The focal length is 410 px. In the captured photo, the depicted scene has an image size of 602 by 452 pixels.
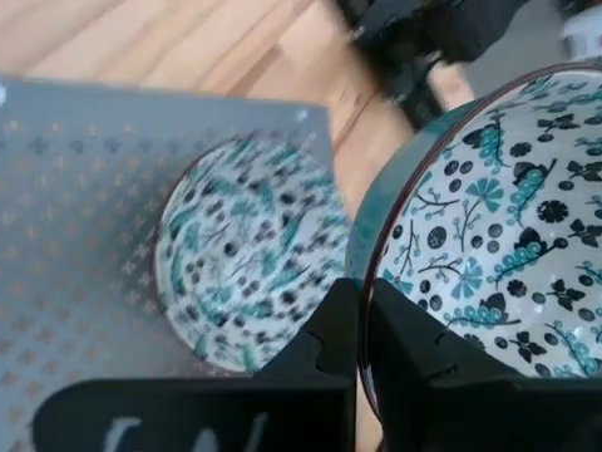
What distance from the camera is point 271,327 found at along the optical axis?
229 mm

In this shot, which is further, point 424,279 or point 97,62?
point 97,62

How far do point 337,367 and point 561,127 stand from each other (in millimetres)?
129

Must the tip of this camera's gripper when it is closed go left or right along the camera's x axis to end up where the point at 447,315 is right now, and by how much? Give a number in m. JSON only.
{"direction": "right", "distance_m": 0.040}

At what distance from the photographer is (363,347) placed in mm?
92

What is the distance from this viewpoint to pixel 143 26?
1.220 ft

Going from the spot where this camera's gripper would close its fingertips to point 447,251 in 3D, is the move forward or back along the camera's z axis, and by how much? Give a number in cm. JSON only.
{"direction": "forward", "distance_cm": 4.9}

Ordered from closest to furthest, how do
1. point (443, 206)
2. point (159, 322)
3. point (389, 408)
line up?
1. point (389, 408)
2. point (443, 206)
3. point (159, 322)

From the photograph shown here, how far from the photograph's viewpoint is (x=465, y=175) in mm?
149

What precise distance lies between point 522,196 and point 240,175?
14.1 centimetres

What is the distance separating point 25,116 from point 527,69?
10.832 ft

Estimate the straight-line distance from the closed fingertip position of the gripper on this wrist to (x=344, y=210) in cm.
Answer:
12.9

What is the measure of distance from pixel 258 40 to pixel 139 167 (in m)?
0.282

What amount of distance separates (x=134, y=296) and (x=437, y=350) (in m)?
0.193

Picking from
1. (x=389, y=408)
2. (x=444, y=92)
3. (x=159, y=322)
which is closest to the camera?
(x=389, y=408)

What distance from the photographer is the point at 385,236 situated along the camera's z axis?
0.092 metres

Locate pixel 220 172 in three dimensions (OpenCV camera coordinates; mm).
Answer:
(-42, -28, 216)

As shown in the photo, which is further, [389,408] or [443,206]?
[443,206]

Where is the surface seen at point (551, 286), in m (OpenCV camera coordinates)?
(0.101, 0.025, 0.156)

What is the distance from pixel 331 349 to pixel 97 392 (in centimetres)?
4.0

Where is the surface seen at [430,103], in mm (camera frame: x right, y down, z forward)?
(199, -187, 610)

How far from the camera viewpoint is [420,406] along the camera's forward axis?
6.1 centimetres

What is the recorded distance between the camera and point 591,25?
9.767 ft

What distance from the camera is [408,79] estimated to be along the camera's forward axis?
0.562 m

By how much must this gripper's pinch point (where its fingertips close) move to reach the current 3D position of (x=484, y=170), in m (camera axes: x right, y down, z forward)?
(0.053, -0.042, 0.043)

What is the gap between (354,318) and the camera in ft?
0.262

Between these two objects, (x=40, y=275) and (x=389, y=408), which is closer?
(x=389, y=408)
